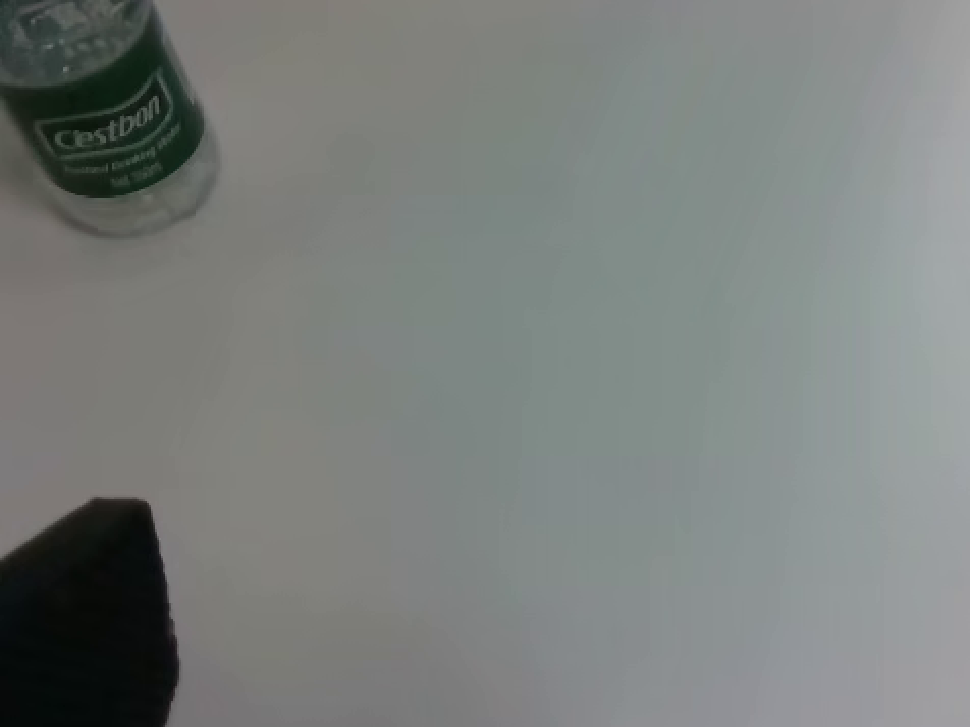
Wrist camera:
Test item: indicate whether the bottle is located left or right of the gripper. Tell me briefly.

To grasp the bottle, the jaws have to slide left.

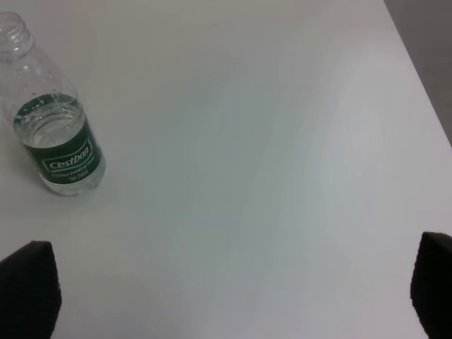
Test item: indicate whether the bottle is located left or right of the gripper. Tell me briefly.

To grasp the bottle, the jaws have to slide left.

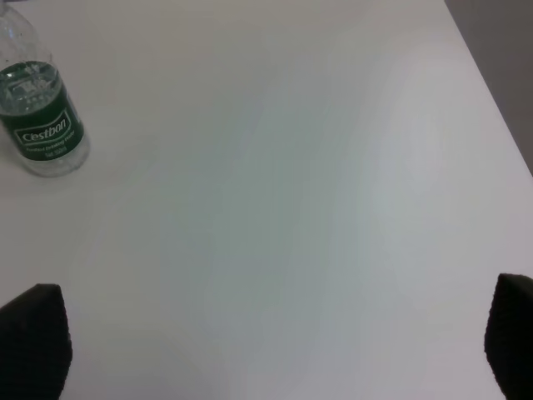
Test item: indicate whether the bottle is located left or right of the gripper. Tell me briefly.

To grasp the bottle, the jaws have to slide left.

